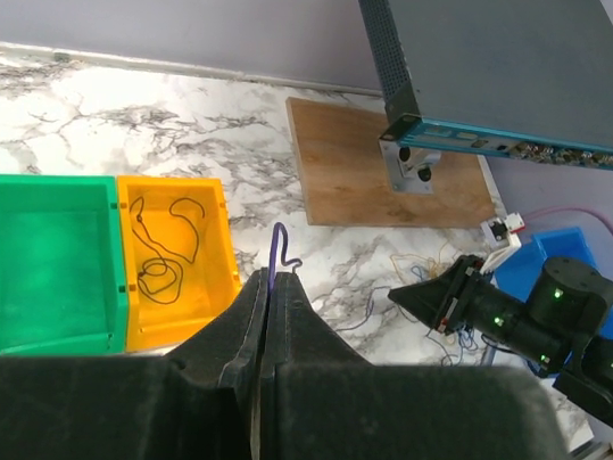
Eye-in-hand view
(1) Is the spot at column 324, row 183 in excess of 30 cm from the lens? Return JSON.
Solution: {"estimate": true}
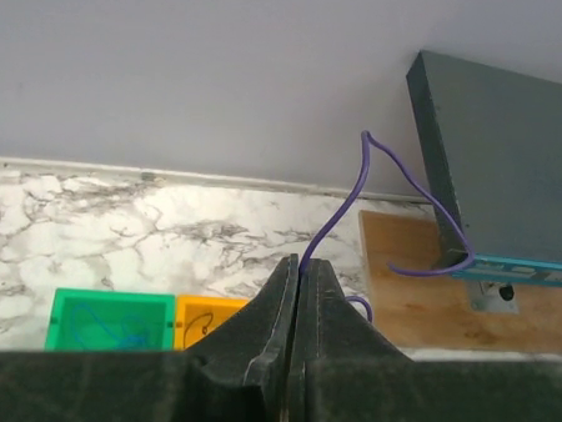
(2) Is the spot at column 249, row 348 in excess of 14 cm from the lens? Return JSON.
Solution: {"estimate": false}
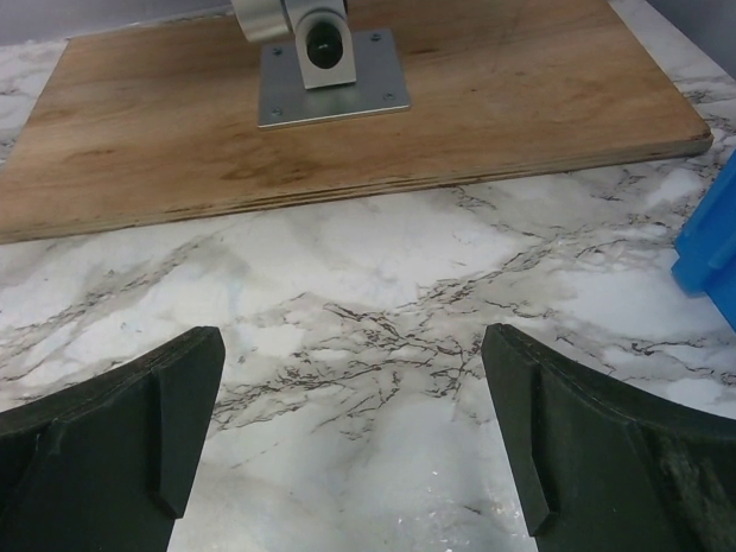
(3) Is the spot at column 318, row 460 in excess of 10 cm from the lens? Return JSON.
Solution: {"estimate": true}
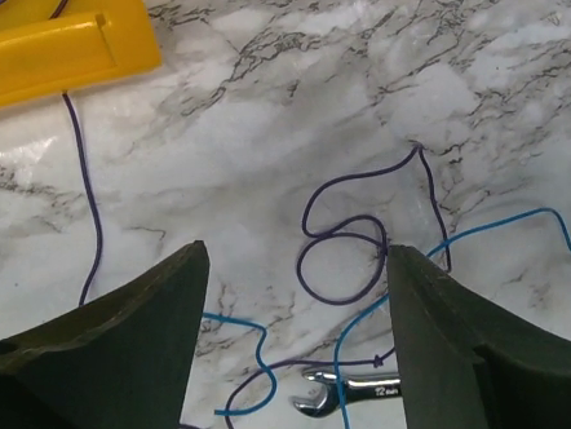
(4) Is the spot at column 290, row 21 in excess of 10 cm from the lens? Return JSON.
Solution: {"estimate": true}
